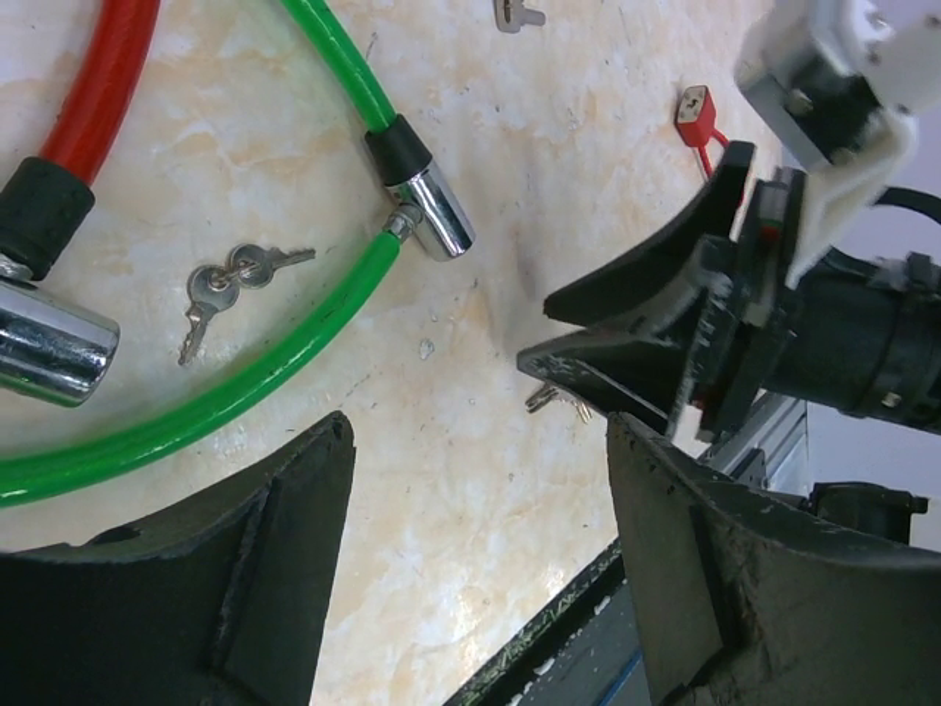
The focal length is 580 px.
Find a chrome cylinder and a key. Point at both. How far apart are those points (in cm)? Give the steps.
Chrome cylinder: at (56, 346), depth ~ 13.2 cm
Key: at (253, 265), depth ~ 18.5 cm
Offset in the image plane ~ 3.7 cm
Depth offset = 18.5 - 13.2 = 5.3 cm
Distance = sqrt(offset in the image plane**2 + depth offset**2) = sqrt(3.7**2 + 5.3**2) = 6.5 cm
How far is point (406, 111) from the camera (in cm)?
23.9
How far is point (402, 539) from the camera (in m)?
0.244
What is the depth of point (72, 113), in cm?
14.5
